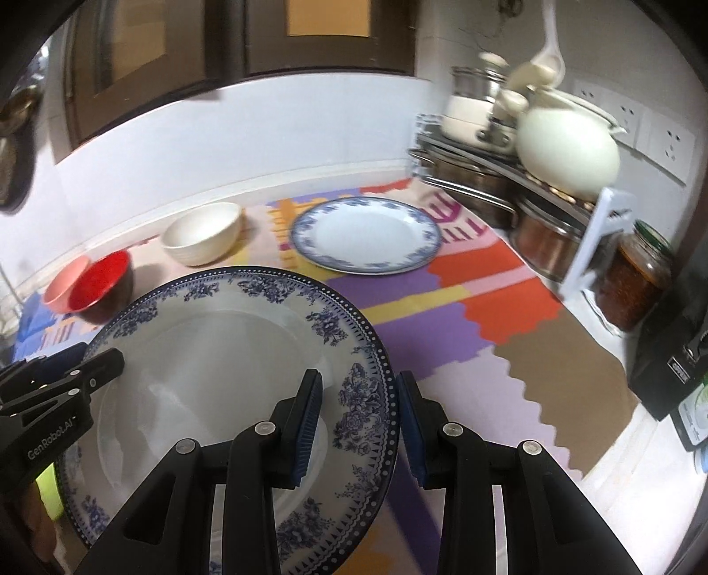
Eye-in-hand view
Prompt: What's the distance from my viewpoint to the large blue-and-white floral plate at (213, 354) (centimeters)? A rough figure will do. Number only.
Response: 14

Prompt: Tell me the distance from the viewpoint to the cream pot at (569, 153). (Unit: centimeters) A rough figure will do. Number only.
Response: 20

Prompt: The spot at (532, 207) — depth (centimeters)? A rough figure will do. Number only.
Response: 30

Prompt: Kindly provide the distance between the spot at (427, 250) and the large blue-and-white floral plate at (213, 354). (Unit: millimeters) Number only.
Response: 285

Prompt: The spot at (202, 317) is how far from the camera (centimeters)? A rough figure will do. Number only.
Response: 16

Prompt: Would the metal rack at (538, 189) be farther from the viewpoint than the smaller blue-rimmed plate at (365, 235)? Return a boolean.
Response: False

